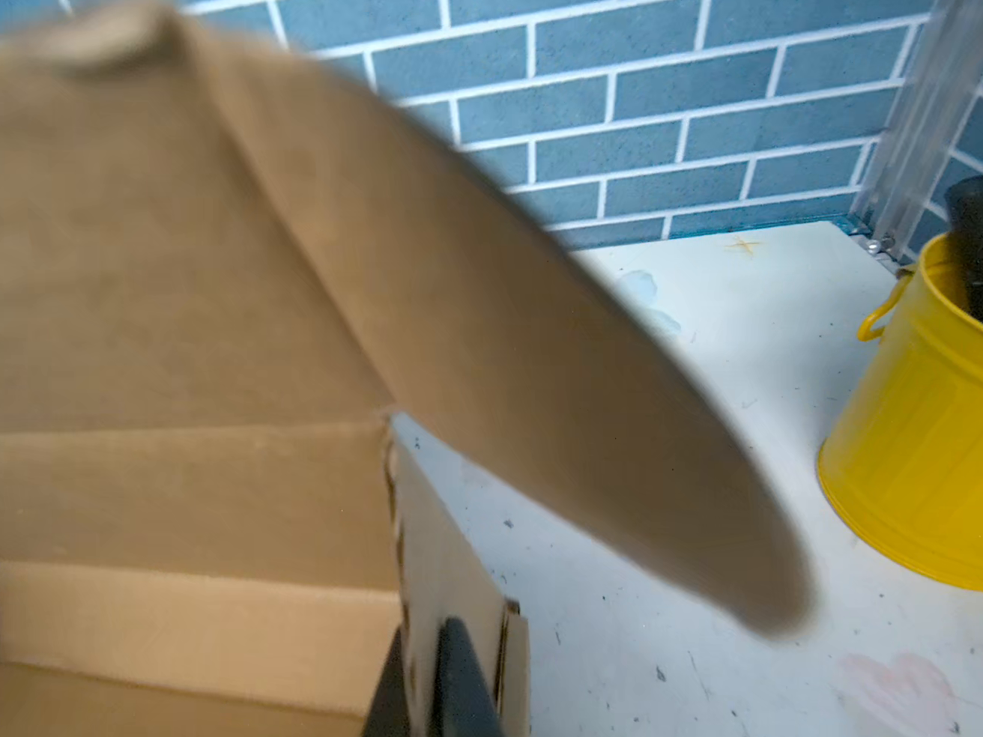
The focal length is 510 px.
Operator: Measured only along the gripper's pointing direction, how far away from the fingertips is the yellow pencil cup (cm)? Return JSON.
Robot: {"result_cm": 9.4}
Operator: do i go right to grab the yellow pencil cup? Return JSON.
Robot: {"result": true}
